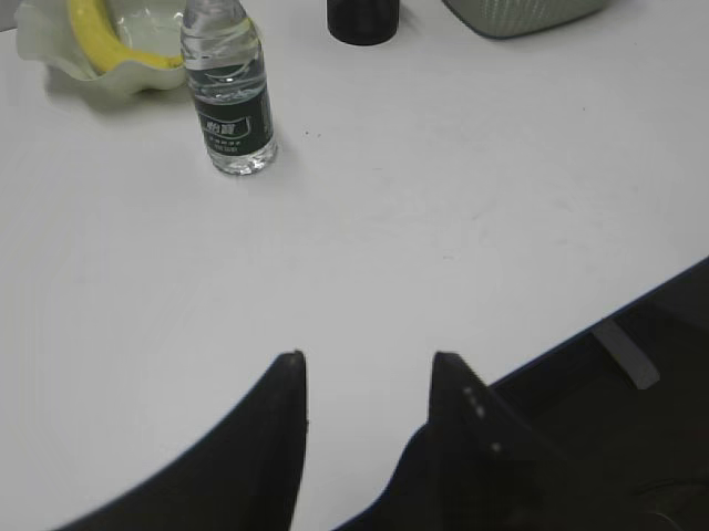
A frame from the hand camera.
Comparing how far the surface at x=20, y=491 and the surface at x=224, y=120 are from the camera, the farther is the surface at x=224, y=120.
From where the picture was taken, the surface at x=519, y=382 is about 0.390 meters away.
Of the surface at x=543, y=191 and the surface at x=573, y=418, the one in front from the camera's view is the surface at x=543, y=191.
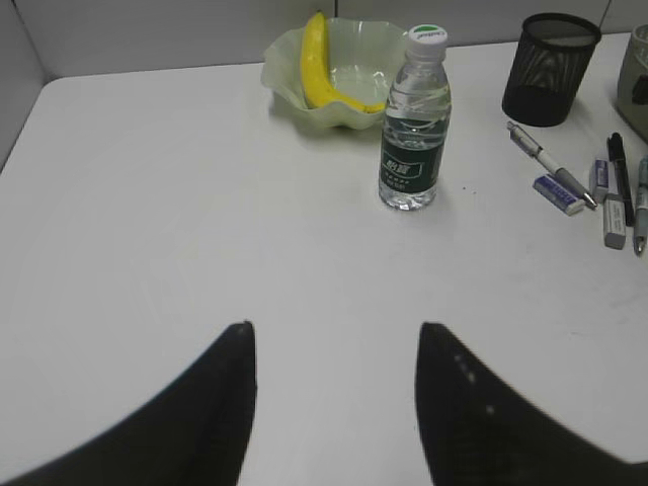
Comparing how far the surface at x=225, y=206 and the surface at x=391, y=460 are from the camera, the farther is the surface at x=225, y=206.
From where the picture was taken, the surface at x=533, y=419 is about 0.078 meters away.
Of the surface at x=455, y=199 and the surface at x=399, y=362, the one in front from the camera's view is the surface at x=399, y=362.
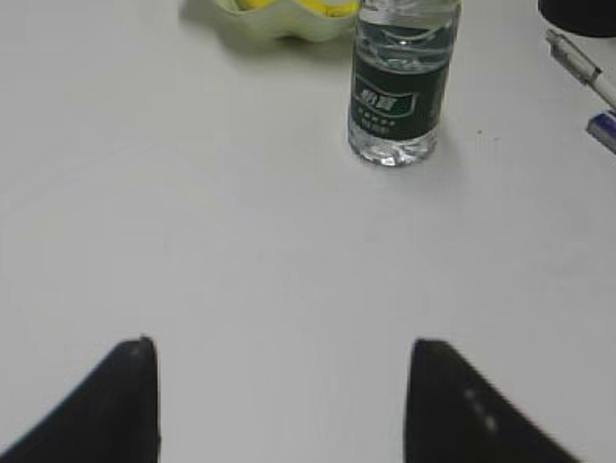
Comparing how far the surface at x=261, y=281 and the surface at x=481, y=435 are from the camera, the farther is the surface at x=261, y=281.
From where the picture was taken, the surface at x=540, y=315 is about 0.427 meters away.
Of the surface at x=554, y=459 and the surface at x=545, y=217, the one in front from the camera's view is the surface at x=554, y=459.
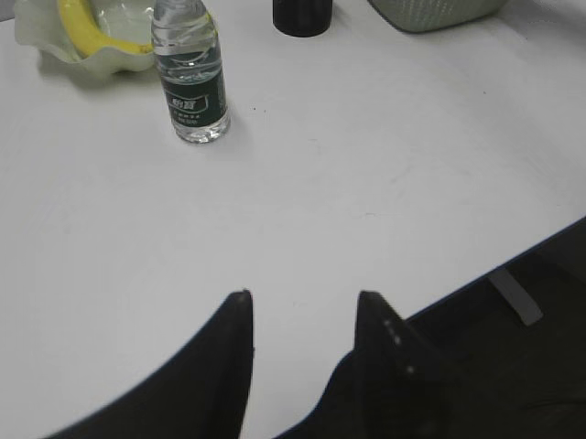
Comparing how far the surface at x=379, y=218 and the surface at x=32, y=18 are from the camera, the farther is the surface at x=32, y=18.
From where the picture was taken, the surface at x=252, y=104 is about 0.500 meters away.
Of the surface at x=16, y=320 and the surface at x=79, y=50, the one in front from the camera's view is the surface at x=16, y=320.
